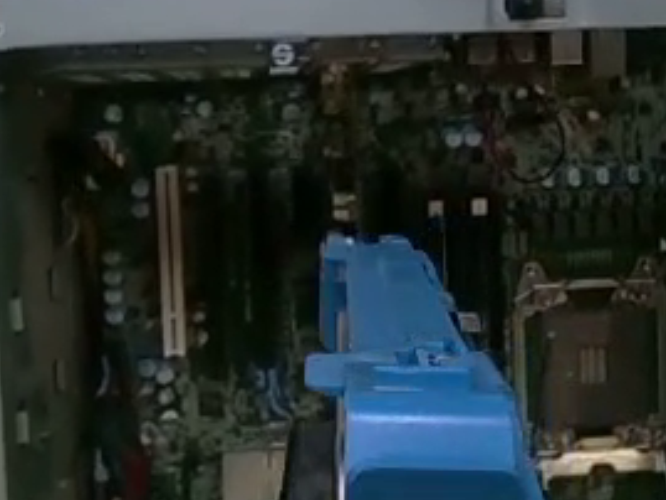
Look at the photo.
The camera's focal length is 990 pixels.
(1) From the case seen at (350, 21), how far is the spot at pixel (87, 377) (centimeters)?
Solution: 22.4 cm
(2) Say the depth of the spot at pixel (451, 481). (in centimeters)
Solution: 11.3 cm
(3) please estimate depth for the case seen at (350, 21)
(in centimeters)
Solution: 29.8 cm
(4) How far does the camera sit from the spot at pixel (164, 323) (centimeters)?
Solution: 44.3 cm
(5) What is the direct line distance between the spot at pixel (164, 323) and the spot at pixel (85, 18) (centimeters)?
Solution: 18.4 cm
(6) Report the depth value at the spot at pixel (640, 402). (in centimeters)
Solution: 48.1 cm
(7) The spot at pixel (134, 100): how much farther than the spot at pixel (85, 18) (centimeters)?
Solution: 15.2 cm
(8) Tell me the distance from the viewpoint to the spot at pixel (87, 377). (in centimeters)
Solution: 44.3 cm
